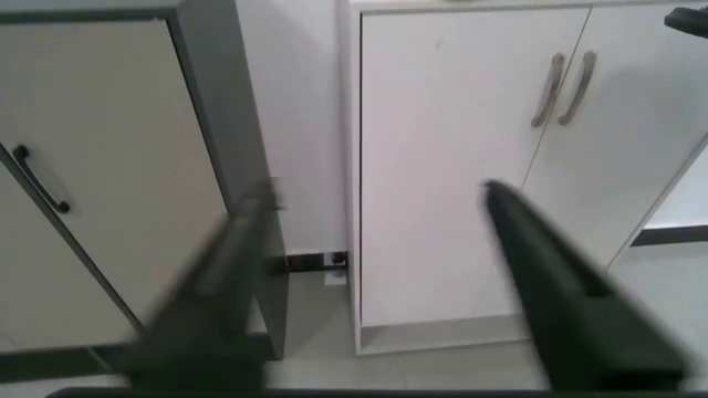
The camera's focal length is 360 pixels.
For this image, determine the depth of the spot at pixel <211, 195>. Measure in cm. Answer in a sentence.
The depth of the spot at pixel <211, 195> is 46.7 centimeters.
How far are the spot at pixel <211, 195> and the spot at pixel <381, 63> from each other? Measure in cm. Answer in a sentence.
Going straight from the spot at pixel <211, 195> to the spot at pixel <381, 63> covers 26.8 centimeters.
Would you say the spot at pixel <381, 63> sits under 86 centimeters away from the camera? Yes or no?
Yes.
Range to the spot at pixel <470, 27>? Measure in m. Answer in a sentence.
The distance from the camera to the spot at pixel <470, 27> is 0.355 meters.
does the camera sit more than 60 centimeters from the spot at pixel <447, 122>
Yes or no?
No.
